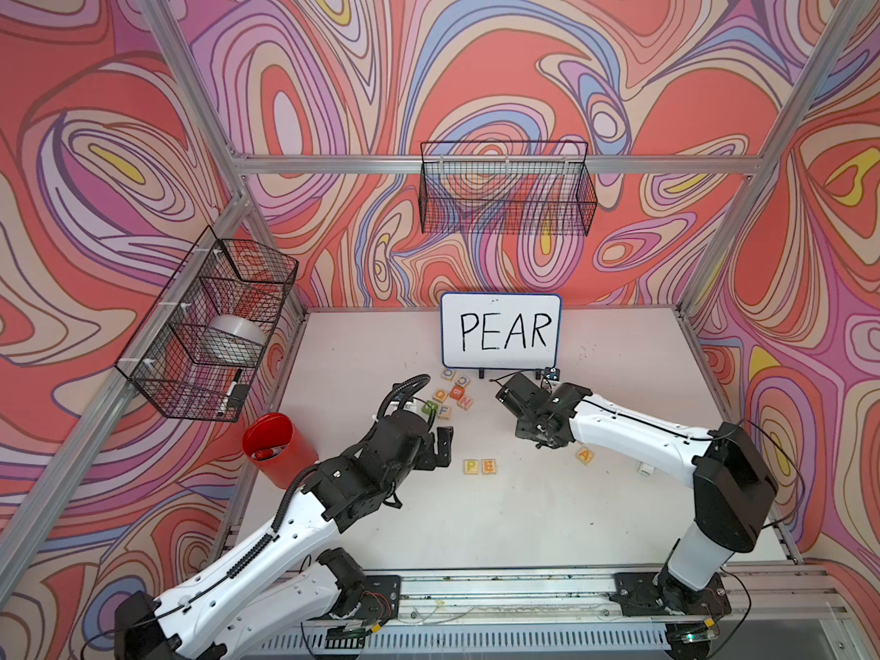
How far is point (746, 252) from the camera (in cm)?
101.3
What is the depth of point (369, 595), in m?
0.742
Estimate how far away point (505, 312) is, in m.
0.998
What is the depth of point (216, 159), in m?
0.873
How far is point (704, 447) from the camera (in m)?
0.477
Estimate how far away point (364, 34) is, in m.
0.751
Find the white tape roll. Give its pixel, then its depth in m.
(230, 338), 0.707 m
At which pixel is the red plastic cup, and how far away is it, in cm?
(268, 438), 81.8 cm
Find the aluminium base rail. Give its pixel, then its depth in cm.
(567, 615), 73.8 cm
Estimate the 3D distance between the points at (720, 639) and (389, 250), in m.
1.102
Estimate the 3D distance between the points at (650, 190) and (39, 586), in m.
1.297
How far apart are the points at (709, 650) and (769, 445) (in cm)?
45.4
